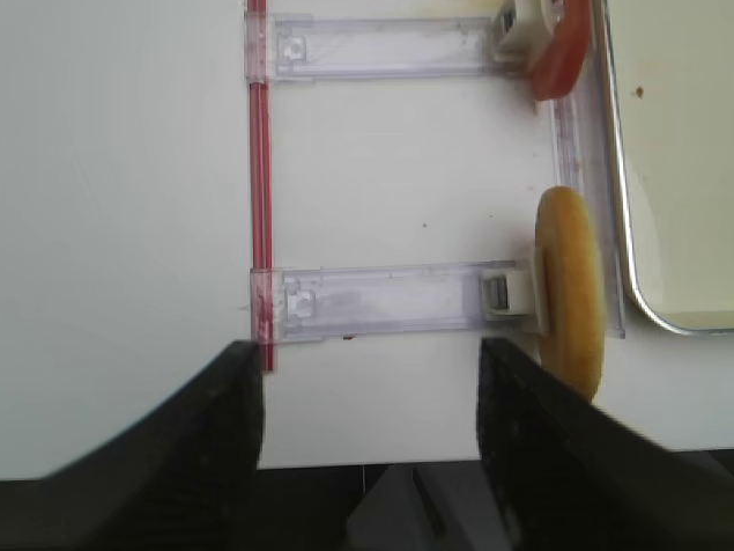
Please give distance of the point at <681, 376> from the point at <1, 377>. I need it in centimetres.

34.8

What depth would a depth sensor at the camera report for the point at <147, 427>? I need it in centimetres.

8.3

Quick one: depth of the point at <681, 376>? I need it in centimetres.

30.0

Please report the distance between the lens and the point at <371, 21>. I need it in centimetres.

31.1

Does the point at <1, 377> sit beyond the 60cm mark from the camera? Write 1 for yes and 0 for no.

0

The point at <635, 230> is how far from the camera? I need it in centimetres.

30.6

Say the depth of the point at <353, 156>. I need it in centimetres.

30.4

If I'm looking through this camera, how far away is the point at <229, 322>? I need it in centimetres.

29.6

